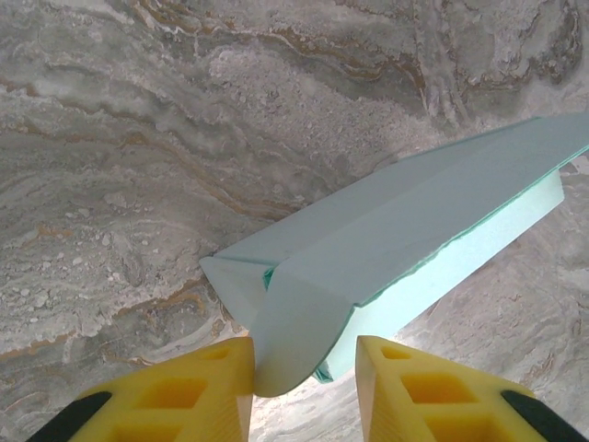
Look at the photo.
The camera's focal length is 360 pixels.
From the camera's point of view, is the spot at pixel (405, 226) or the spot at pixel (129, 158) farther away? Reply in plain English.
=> That would be the spot at pixel (129, 158).
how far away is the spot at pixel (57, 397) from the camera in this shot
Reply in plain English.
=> The depth is 0.167 m.
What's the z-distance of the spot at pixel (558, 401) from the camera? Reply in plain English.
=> About 0.312 m from the camera.
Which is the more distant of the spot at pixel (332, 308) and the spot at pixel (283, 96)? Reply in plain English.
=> The spot at pixel (283, 96).
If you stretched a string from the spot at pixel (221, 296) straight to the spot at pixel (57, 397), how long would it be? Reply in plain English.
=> Roughly 0.087 m.
